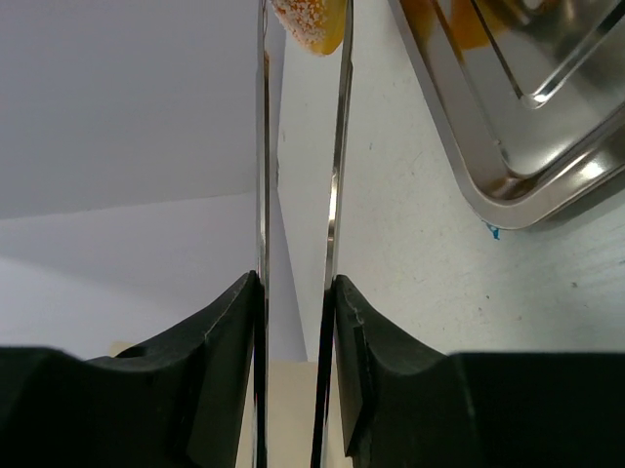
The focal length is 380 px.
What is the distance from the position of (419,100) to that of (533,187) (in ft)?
0.362

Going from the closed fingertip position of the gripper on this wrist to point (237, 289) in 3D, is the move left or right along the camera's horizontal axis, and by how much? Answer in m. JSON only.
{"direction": "left", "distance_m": 0.018}

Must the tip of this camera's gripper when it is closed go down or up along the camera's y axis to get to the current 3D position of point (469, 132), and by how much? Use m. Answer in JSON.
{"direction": "up", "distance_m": 0.066}

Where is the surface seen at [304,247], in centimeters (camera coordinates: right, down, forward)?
(-1.6, 1.4, 73.1)

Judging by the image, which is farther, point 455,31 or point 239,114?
point 239,114

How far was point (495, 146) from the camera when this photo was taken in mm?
164

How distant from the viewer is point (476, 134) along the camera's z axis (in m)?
0.173

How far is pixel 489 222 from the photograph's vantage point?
0.161 meters

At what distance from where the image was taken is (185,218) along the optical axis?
105.3 centimetres

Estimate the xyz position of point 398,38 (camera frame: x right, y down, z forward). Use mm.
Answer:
(55, -129, 243)

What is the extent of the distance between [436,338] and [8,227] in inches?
44.74

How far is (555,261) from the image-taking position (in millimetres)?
142

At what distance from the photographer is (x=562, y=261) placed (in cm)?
13.9

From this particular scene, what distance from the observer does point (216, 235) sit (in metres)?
1.048

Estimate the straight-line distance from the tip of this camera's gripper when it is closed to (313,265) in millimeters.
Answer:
501

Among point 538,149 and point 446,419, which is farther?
point 538,149

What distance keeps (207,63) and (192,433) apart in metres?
0.698

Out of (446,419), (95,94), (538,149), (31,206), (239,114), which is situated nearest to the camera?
(446,419)

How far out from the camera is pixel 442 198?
216 millimetres

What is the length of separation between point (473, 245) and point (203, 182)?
2.997 feet

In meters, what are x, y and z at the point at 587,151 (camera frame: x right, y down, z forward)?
(0.084, -0.027, 0.115)

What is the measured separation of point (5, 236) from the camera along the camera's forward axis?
3.176 feet

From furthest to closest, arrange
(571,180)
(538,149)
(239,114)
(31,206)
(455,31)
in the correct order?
(31,206), (239,114), (455,31), (538,149), (571,180)

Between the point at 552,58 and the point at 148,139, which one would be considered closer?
the point at 552,58

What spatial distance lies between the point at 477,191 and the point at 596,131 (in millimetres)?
55

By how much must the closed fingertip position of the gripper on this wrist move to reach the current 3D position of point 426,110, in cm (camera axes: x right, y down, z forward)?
(7.3, -9.2, 7.3)

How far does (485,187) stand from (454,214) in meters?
0.043
